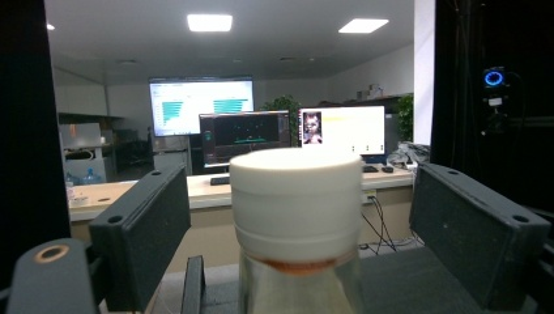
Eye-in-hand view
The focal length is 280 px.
Next, the distance between the surface at <118, 114> and the surface at <259, 134>.
Answer: I get 4.45 m.
i need the depth for the surface at <399, 26>
Answer: Roughly 3.45 m from the viewpoint.
The surface at <226, 119> — depth?
Answer: Somewhere near 1.56 m.
Find out if the surface at <118, 114> is farther than 10 m from the camera
Yes or no?
Answer: No.
Is the surface at <191, 25> less than 6 m away from where the picture was taken? Yes or no?
Answer: Yes.
Give me the depth of the surface at <259, 134>.
Answer: The surface at <259, 134> sits about 1.62 m away.
Estimate depth: the surface at <200, 22>.
Answer: The camera is 3.10 m from the surface at <200, 22>.
